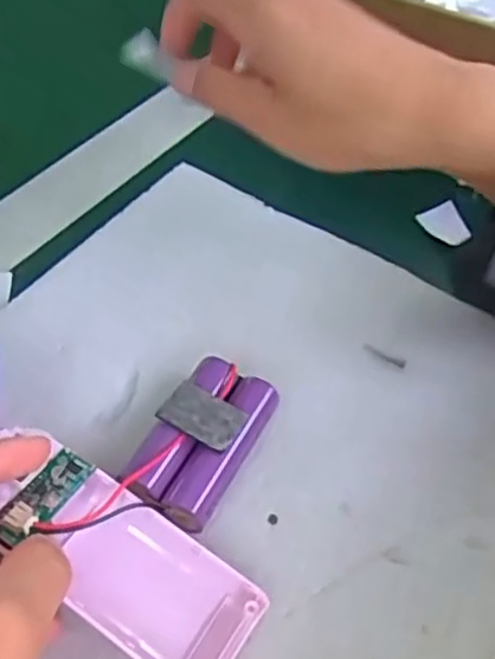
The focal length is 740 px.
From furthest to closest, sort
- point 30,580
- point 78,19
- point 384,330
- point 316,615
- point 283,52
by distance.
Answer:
point 78,19, point 384,330, point 283,52, point 316,615, point 30,580

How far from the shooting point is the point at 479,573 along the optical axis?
26.9 cm

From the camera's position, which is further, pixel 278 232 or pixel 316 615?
pixel 278 232

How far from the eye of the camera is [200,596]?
248 millimetres

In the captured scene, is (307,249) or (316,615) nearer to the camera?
(316,615)

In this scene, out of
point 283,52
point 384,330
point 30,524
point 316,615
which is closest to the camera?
point 30,524

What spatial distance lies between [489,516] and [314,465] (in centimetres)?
6.7

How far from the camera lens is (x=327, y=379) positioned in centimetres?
32.3

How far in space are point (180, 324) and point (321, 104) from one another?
11.0cm

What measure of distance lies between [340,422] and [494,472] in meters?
0.062

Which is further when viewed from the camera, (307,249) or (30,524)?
(307,249)

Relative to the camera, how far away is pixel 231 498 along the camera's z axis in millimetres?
281

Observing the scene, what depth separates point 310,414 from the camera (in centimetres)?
31.2

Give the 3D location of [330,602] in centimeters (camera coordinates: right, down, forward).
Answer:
(2.9, 9.5, 26.0)

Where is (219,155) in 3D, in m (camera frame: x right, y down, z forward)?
(-0.015, -0.090, 0.387)

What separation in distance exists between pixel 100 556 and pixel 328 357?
134 mm

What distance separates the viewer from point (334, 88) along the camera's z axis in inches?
11.50

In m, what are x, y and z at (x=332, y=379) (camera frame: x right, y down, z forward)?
(0.036, 0.022, 0.323)

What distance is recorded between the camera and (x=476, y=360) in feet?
1.080

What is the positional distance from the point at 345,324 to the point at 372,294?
0.96 inches

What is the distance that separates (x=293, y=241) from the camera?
1.209ft

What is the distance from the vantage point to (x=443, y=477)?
29.4cm

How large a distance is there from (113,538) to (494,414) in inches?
6.53
